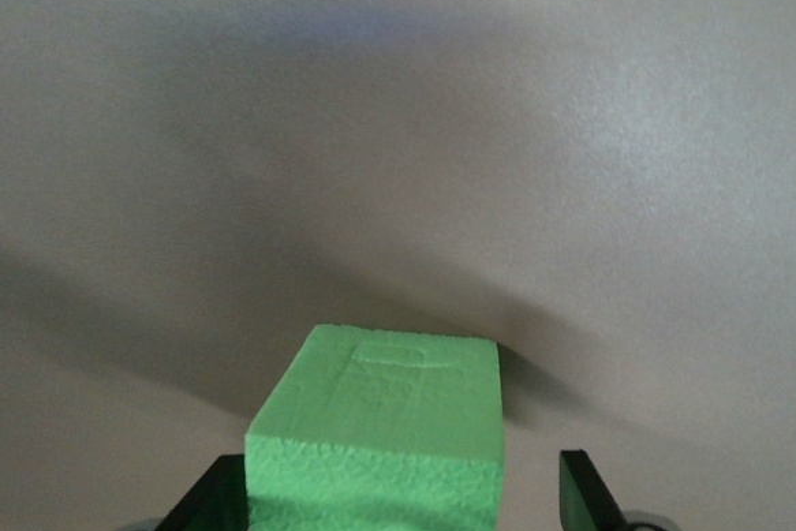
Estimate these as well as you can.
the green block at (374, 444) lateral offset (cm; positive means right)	-0.4
